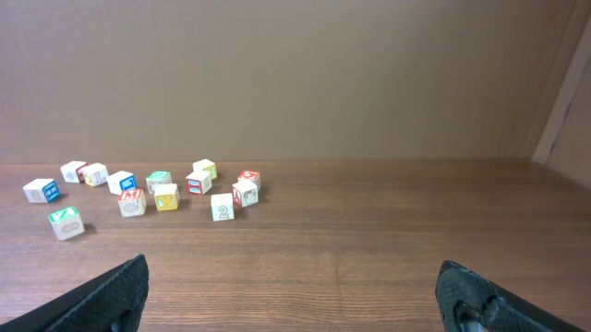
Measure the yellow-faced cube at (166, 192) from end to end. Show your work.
Actual size ≈ 4.0 cm
Endpoints: (166, 183), (166, 209)
Apparent size = 209 − 183 = 26 px
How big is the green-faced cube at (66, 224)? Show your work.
Actual size ≈ 3.8 cm
Endpoints: (62, 211), (71, 236)
Apparent size = √((71 − 62)² + (236 − 211)²) = 27 px
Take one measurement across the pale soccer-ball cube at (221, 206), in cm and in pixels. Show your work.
Actual size ≈ 3.8 cm
Endpoints: (220, 194), (223, 219)
Apparent size = √((223 − 220)² + (219 − 194)²) = 25 px
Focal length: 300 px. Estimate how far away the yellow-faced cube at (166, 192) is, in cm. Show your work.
Distance = focal length × actual size ÷ apparent size = 300 × 4.0 ÷ 26 = 46.2 cm
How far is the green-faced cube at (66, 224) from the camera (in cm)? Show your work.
Distance = focal length × actual size ÷ apparent size = 300 × 3.8 ÷ 27 = 42.2 cm
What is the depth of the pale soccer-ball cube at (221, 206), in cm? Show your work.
Distance = focal length × actual size ÷ apparent size = 300 × 3.8 ÷ 25 = 45.6 cm
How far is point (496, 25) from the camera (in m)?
0.537
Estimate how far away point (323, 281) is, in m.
0.333
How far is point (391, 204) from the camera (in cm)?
48.0
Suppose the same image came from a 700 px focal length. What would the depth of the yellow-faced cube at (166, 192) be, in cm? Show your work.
Distance = focal length × actual size ÷ apparent size = 700 × 4.0 ÷ 26 = 107.7 cm
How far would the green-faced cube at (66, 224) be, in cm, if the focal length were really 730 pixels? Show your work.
Distance = focal length × actual size ÷ apparent size = 730 × 3.8 ÷ 27 = 102.7 cm
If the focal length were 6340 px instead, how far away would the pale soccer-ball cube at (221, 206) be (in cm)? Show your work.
Distance = focal length × actual size ÷ apparent size = 6340 × 3.8 ÷ 25 = 963.7 cm
